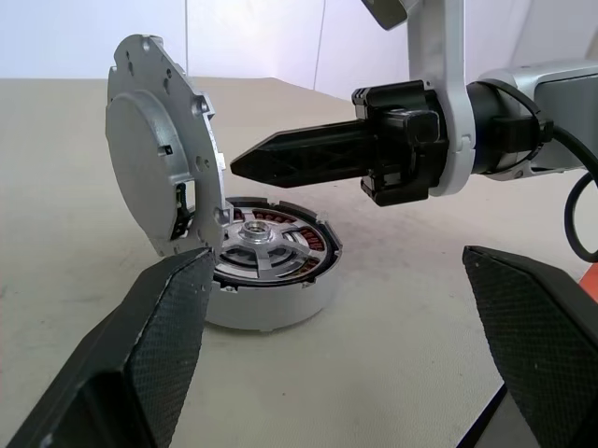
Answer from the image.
closest to cam between the spot at pixel (344, 376) and the spot at pixel (295, 261)?
the spot at pixel (344, 376)
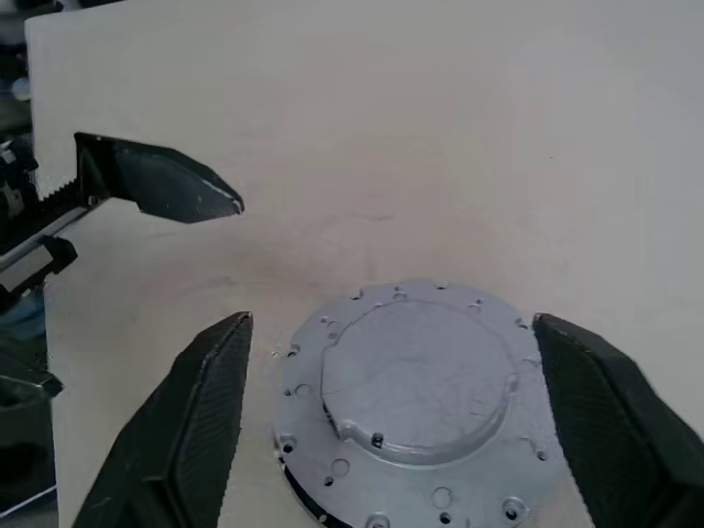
closest to cam between the spot at pixel (294, 509) and the spot at pixel (480, 492)?
the spot at pixel (480, 492)
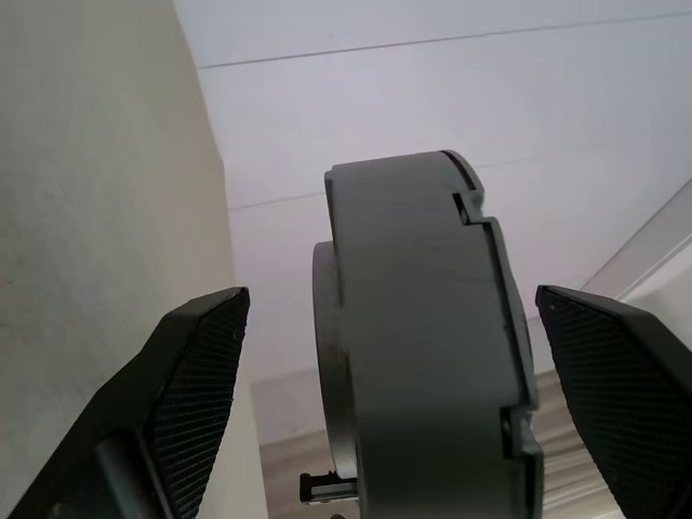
closest to cam between the spot at pixel (617, 486) and the spot at pixel (69, 319)?
the spot at pixel (617, 486)
